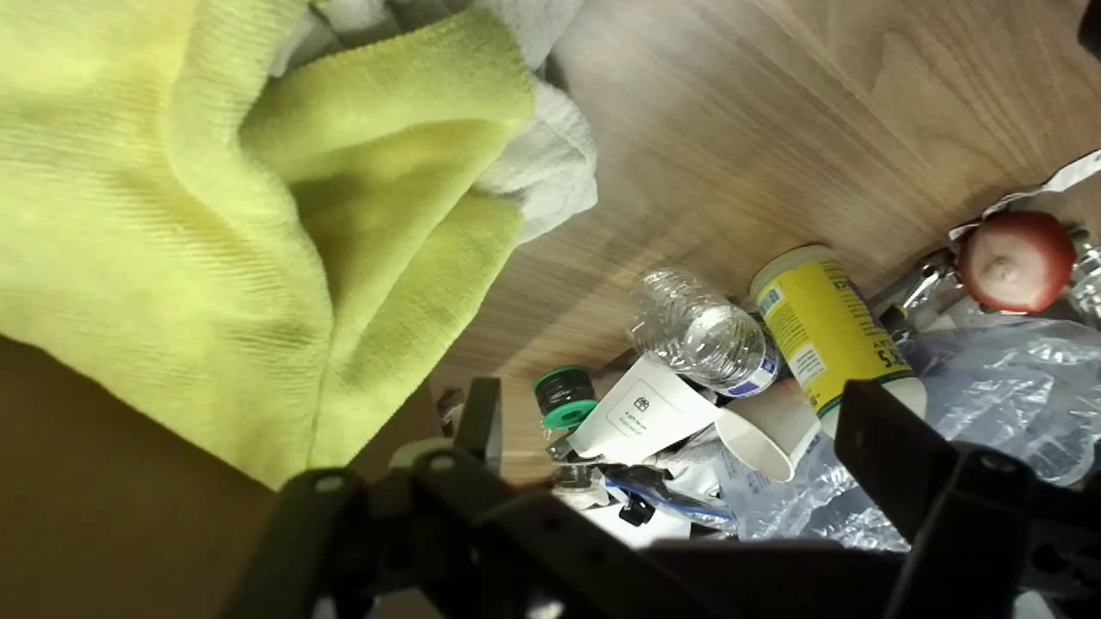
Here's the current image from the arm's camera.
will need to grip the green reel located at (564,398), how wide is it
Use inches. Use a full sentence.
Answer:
A gripper closing on the green reel located at (564,398) needs an opening of about 1.8 in.
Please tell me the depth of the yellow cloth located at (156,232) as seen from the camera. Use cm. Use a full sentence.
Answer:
Along the camera's viewing axis, the yellow cloth located at (156,232) is 16.4 cm out.
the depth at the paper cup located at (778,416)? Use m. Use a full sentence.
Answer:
The distance between the lens and the paper cup located at (778,416) is 0.574 m.
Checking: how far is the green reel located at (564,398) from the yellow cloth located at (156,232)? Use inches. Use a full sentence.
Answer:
Going straight from the green reel located at (564,398) to the yellow cloth located at (156,232) covers 13.8 in.
